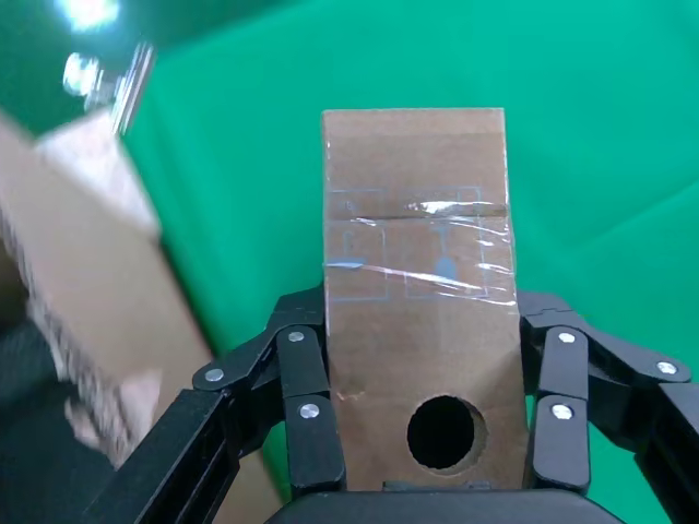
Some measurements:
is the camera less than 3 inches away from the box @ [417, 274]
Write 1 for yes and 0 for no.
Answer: 0
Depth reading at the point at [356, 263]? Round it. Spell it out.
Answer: five inches
